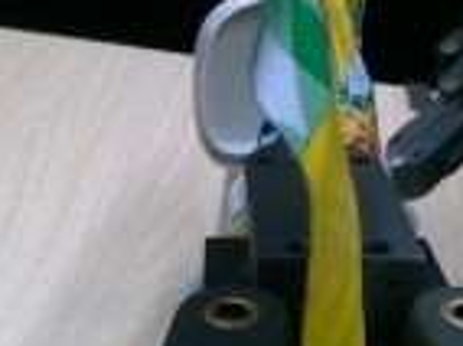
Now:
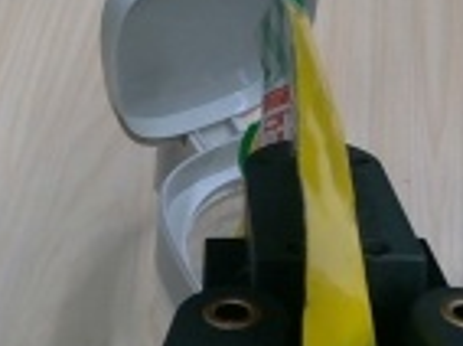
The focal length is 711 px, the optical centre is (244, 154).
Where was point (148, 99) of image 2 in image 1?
[224, 119]
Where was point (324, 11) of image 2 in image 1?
hidden
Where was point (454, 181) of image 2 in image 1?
out of view
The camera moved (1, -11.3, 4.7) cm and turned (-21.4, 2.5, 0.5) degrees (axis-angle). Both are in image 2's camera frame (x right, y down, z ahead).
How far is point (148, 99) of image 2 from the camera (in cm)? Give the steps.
In image 1: (224, 119)
Lens distortion: small
Without the rotation = (224, 119) rotated by (21.4, -2.5, -0.5) degrees = (188, -166)
Parallax in y = -166 - 99 = -265 px
Pixels from centre = -166 - 154 = -320 px
Depth = (focal length * move down - pixels from centre * move ahead) / parallax = (711 * (-11.3) - (-320) * 4.7) / (-265) = (-8034.3 - (-1504)) / (-265) = -6530.3 / (-265) = 24.6 cm
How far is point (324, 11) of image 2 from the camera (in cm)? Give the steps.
In image 1: hidden, so can't triangulate
Depth by eye ≈ 45.2 cm
